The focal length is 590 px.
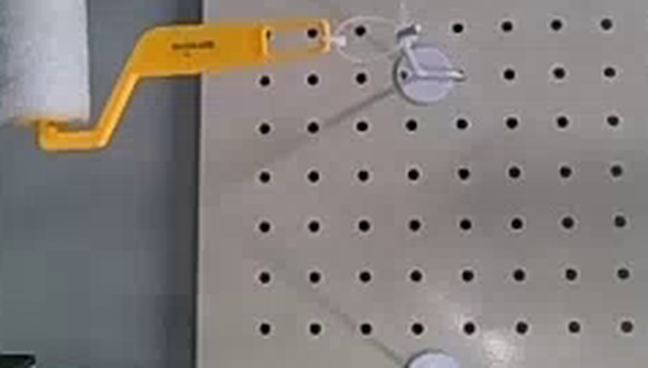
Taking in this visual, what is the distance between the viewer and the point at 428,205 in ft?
1.121

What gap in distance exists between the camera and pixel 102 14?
0.396 meters

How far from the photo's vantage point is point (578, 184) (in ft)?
1.109

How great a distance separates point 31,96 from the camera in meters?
0.253

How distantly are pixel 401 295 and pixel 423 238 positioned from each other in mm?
35

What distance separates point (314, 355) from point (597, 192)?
0.187 meters

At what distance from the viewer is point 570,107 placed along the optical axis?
34.2 cm

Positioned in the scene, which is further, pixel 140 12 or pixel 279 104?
pixel 140 12

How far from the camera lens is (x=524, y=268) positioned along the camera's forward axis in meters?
0.336

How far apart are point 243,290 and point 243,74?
128mm

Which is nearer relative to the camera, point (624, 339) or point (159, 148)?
point (624, 339)

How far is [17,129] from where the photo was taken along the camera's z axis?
1.302 ft

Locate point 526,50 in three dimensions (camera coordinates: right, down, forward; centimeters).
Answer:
(12.0, -8.0, 34.5)

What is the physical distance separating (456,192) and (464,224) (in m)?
0.021

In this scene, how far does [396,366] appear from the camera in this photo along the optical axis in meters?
0.338

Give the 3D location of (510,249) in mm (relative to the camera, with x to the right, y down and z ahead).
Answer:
(105, 37, 337)

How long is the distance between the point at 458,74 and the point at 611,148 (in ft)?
0.319

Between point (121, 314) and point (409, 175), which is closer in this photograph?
point (409, 175)

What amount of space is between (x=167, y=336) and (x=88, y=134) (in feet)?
0.528

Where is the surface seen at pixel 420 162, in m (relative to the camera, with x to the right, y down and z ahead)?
(0.056, -0.013, 0.344)

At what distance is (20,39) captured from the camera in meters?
0.253
